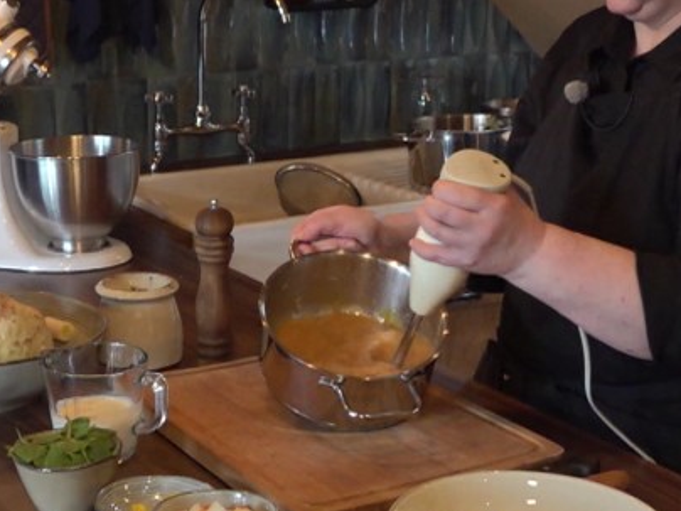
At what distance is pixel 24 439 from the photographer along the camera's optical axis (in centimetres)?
141

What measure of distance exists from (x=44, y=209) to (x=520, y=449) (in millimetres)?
1036

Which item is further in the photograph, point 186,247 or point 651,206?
point 186,247

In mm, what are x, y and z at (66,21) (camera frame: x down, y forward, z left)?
(-481, 2991, 562)

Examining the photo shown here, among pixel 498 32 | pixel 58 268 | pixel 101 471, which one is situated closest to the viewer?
pixel 101 471

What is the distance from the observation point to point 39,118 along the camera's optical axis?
3023mm

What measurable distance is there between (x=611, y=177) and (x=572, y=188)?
0.06 meters

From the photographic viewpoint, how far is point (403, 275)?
66.9 inches

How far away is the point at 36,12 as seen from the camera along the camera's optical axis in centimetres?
293

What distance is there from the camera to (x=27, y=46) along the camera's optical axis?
2.32m

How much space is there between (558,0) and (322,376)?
6.64 feet

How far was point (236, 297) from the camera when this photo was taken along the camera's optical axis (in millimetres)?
2168

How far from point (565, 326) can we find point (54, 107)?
5.07 ft

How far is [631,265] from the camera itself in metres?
1.53

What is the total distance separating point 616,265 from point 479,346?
3.47 ft

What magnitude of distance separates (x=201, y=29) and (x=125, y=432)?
1735 millimetres

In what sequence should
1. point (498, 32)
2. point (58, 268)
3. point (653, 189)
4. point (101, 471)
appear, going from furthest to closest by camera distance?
1. point (498, 32)
2. point (58, 268)
3. point (653, 189)
4. point (101, 471)

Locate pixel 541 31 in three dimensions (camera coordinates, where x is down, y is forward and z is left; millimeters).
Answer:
(-537, 3539, -482)

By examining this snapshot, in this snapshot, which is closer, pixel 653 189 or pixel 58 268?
pixel 653 189

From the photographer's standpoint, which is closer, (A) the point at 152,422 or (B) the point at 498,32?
(A) the point at 152,422

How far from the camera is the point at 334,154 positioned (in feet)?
10.7

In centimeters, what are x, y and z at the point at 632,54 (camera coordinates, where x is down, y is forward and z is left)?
(-25, 181, -36)

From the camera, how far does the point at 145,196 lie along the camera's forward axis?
2865 millimetres
